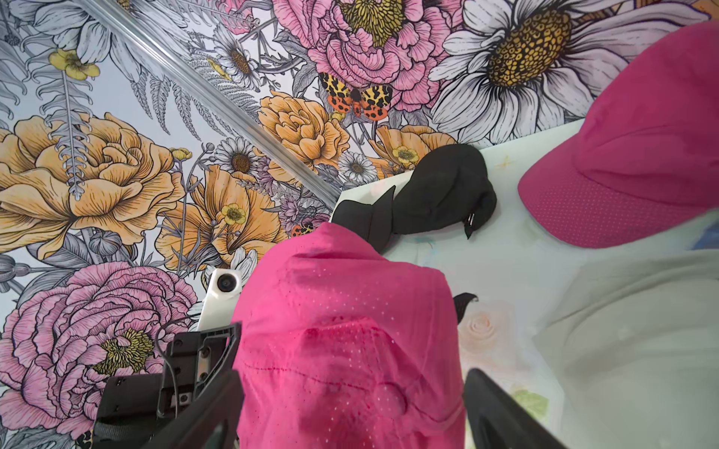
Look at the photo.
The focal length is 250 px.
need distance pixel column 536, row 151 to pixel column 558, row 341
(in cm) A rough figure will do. About 28 centimeters
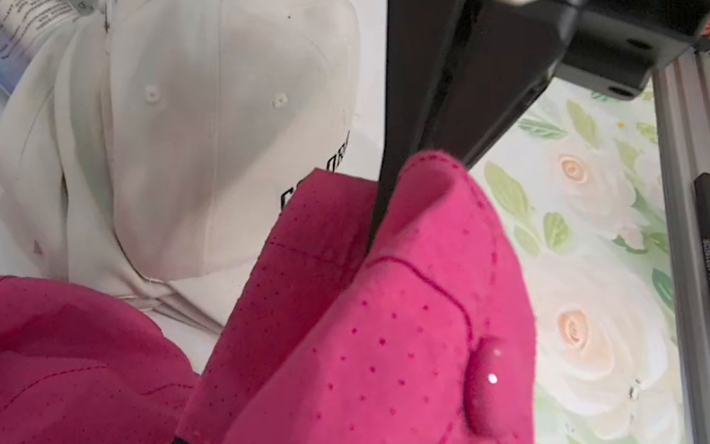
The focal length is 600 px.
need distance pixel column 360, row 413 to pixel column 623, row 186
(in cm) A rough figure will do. About 52 centimeters
